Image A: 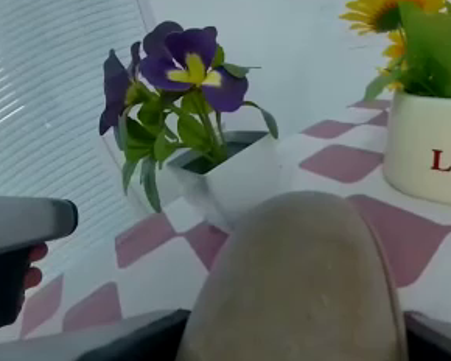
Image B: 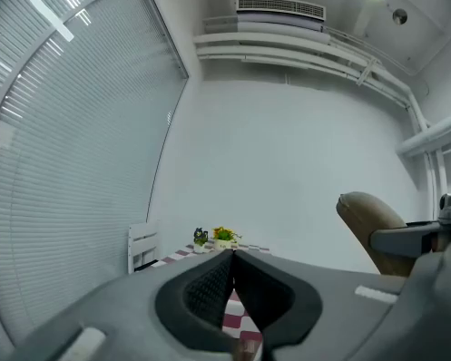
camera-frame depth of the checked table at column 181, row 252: 73.5 cm.
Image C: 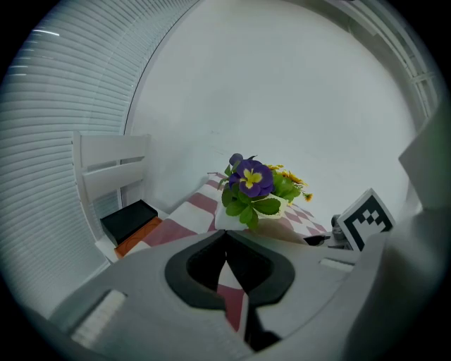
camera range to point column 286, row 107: 45.9 cm.
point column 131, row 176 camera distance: 41.6 cm.
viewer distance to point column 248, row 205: 14.5 cm.
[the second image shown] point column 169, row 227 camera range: 126.0 cm.
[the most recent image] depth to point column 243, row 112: 50.3 cm.
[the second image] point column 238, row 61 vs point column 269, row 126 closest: Point column 269, row 126.
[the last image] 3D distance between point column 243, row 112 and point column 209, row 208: 50.9 cm.
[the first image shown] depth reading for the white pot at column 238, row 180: 16.5 cm.
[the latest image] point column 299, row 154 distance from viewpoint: 51.8 cm.
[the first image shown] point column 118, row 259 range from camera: 22.6 cm.
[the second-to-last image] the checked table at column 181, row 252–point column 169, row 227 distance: 60.4 cm.
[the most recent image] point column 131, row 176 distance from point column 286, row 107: 85.9 cm.
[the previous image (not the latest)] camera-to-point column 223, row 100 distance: 142.4 cm.
